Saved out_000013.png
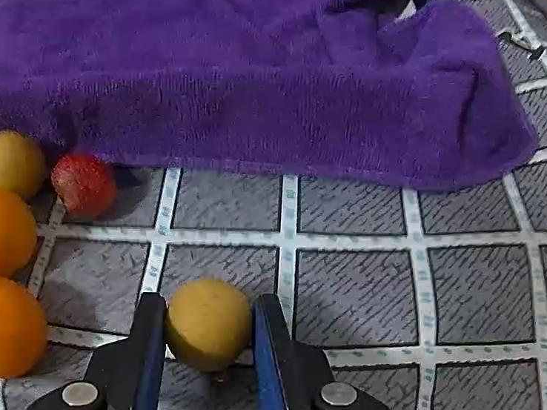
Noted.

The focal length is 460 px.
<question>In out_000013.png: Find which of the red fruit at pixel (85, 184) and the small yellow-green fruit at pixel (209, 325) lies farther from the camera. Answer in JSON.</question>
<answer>{"result": "red fruit"}</answer>
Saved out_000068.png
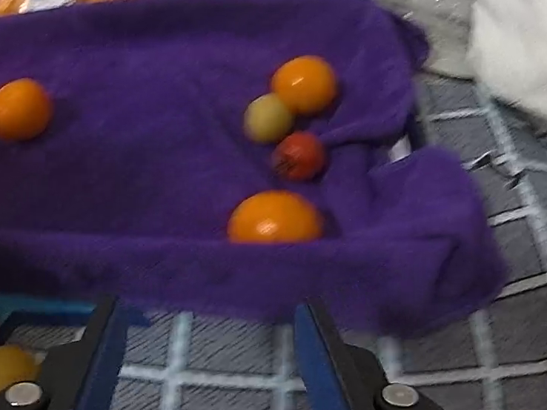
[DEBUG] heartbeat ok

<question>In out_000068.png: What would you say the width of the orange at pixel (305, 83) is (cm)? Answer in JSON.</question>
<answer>{"result_cm": 3.4}</answer>
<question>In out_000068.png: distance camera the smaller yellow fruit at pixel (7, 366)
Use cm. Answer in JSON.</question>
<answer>{"result_cm": 15.5}</answer>
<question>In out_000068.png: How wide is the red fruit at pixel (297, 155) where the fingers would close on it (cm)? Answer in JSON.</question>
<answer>{"result_cm": 2.5}</answer>
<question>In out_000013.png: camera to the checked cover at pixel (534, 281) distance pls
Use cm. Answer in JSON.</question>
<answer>{"result_cm": 11.9}</answer>
